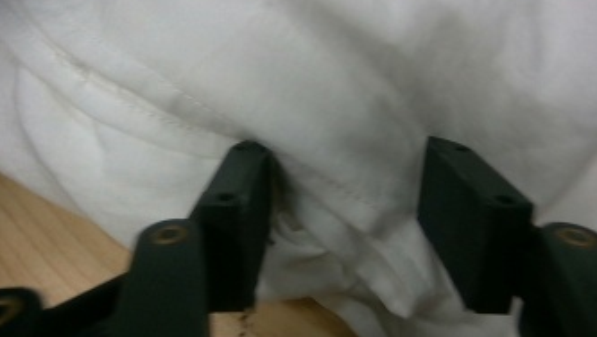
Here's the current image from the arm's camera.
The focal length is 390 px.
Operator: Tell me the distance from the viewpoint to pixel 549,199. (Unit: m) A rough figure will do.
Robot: approx. 0.10 metres
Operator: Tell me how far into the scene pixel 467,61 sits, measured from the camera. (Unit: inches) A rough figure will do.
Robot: approx. 4 inches
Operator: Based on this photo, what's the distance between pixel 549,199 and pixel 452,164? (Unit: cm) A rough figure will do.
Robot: approx. 4 centimetres
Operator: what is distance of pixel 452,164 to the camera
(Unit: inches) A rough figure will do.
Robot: approx. 3 inches
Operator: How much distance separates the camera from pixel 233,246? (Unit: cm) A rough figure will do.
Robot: approx. 7 centimetres
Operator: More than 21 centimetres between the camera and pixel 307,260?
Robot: no
